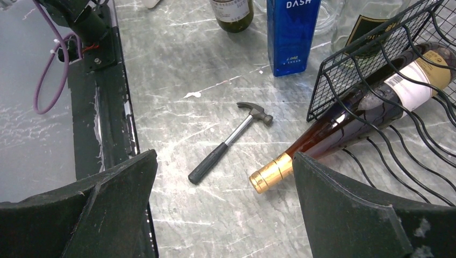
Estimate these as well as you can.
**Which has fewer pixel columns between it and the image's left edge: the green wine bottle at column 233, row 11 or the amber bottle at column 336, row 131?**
The green wine bottle.

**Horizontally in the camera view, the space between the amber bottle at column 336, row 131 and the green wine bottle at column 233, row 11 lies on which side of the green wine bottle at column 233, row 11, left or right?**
Right.

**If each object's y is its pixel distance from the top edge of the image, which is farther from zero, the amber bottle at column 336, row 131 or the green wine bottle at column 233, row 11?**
The amber bottle.

